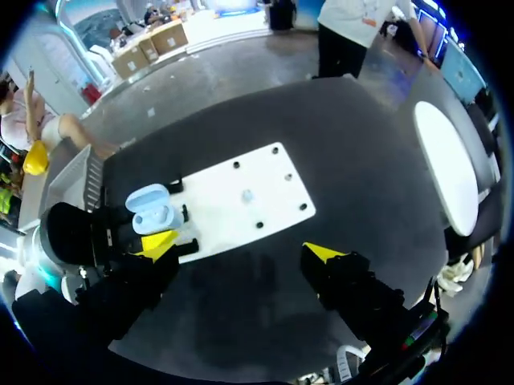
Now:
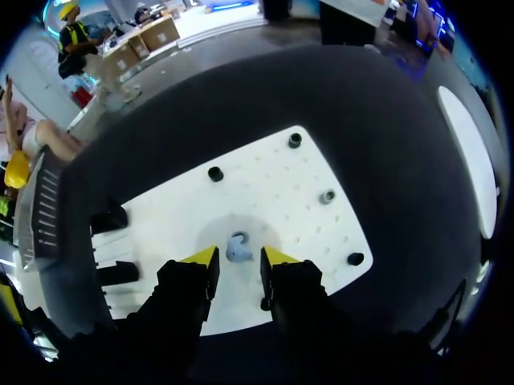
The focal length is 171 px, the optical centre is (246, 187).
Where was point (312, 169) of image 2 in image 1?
[283, 165]
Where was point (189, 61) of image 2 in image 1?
[198, 68]
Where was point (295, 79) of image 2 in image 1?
[281, 112]
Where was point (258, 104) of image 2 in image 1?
[258, 129]
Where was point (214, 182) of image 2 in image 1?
[235, 168]
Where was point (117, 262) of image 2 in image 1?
[182, 205]
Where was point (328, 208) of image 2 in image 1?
[289, 182]
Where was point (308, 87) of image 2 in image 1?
[288, 119]
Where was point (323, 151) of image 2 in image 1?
[290, 156]
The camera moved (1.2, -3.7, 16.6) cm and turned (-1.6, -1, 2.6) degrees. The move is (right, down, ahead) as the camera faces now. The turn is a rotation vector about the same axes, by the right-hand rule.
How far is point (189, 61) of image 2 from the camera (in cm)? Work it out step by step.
Same point in image 1: (198, 68)
Lens distortion: too large to triangulate
Depth ~ 153.8 cm
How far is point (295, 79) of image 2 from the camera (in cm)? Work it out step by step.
Same point in image 1: (281, 112)
Lens distortion: too large to triangulate
Depth ~ 19.6 cm
